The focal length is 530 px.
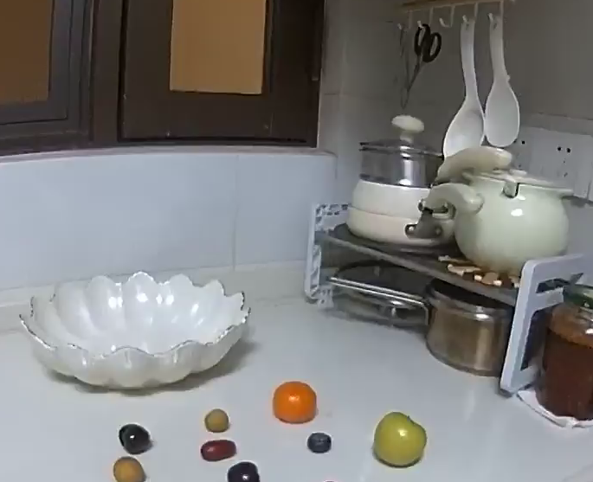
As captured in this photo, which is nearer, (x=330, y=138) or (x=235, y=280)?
(x=235, y=280)

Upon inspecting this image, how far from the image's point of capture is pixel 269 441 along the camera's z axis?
47.4 centimetres

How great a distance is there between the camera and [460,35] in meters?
0.709

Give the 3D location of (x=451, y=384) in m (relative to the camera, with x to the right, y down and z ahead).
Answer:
(0.193, 0.171, 0.621)

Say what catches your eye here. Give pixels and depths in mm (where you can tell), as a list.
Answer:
- white scalloped bowl (133, 330): 702 mm
- green apple (400, 438): 431 mm
- pot rack (423, 283)
- jar (581, 350): 518 mm

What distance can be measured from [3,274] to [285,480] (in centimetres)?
52.0

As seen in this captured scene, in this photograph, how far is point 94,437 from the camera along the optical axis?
17.85 inches

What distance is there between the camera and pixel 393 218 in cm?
74.3

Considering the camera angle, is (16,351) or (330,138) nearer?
(16,351)

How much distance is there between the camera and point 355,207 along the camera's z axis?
79.7cm

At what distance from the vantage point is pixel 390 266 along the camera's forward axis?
0.967 m

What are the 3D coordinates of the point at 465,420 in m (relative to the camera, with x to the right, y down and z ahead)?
(0.185, 0.188, 0.534)

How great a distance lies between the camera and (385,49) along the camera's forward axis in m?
0.899

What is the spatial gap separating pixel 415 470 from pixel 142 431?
0.821 ft

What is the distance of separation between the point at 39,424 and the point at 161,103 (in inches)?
21.12

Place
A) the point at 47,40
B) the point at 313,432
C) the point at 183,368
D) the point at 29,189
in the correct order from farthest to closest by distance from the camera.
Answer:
the point at 47,40 > the point at 29,189 > the point at 183,368 > the point at 313,432

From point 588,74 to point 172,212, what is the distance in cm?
63.9

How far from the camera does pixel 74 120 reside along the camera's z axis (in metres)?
0.827
